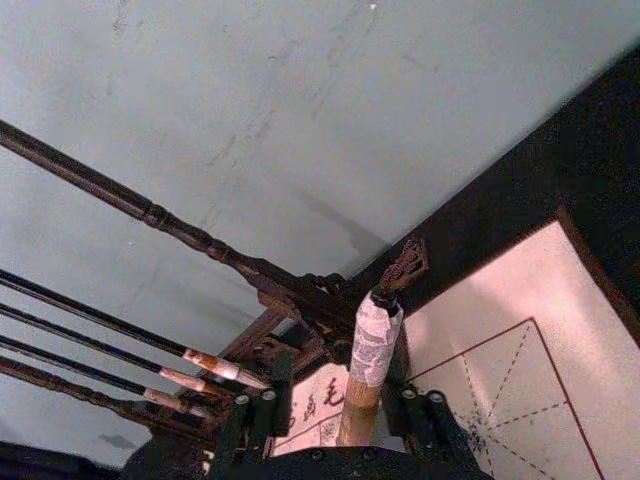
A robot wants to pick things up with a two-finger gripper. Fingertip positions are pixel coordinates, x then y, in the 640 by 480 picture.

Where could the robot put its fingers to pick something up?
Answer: [[378, 292], [427, 246]]

